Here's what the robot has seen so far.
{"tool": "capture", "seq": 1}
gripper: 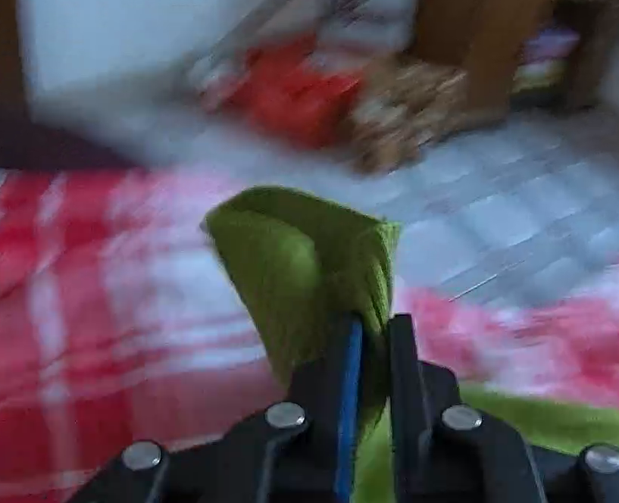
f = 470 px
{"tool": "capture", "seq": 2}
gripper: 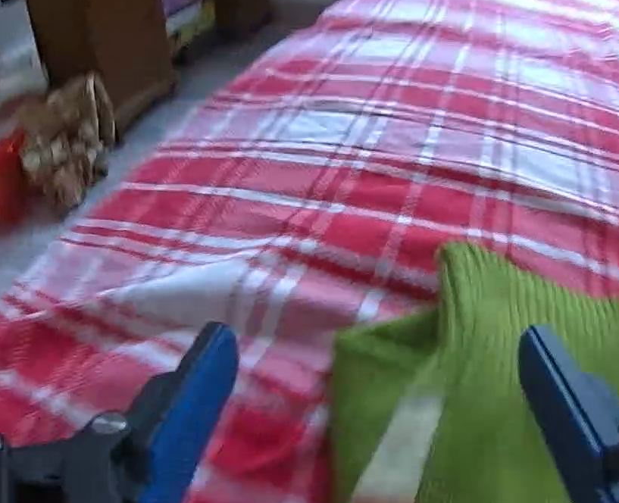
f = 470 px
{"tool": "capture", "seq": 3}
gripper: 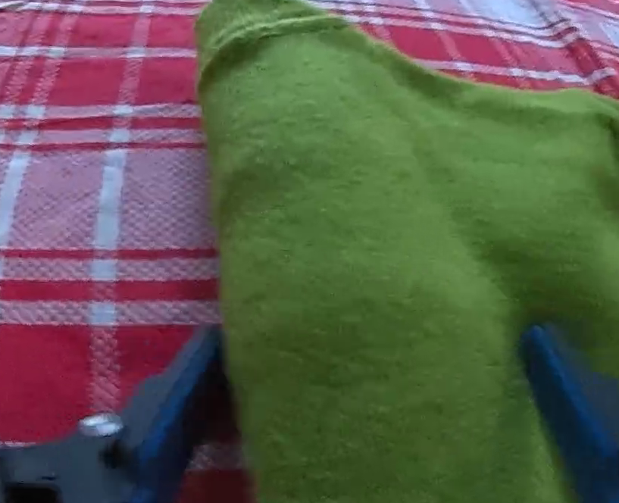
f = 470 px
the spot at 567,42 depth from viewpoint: 0.288 metres
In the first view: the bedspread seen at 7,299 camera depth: 0.188 metres
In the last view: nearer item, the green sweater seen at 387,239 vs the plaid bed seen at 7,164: The green sweater
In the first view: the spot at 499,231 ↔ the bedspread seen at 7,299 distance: 1.233 metres
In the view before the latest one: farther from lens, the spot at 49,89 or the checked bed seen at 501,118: The spot at 49,89
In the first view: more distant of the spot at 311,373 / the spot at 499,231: The spot at 499,231
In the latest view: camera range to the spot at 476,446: 0.088 metres
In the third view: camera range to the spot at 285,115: 0.123 metres
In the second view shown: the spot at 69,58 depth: 1.273 metres
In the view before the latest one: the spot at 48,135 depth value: 1.161 metres
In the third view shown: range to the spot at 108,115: 0.165 metres
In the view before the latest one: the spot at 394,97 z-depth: 0.355 metres
